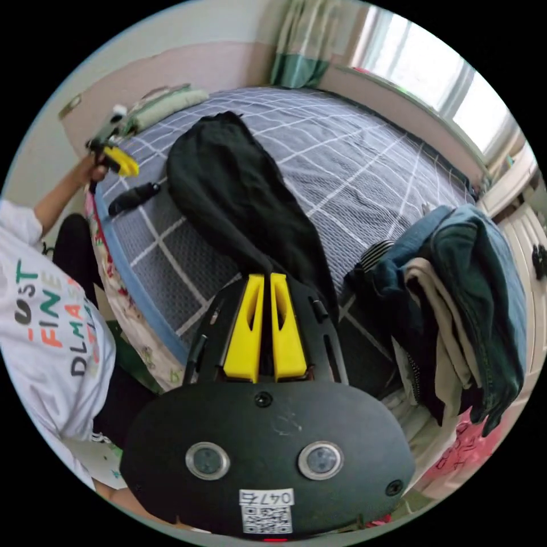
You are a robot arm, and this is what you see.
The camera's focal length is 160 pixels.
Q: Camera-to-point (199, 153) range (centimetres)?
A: around 34.4cm
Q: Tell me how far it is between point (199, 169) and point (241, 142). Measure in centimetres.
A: around 17.0cm
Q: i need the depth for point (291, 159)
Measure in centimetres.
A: around 38.5cm
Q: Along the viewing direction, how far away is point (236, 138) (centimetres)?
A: around 37.6cm
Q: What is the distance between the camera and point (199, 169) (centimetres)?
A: around 32.0cm
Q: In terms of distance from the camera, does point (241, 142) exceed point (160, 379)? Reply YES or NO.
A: YES
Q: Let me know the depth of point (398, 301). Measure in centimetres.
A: around 13.8cm
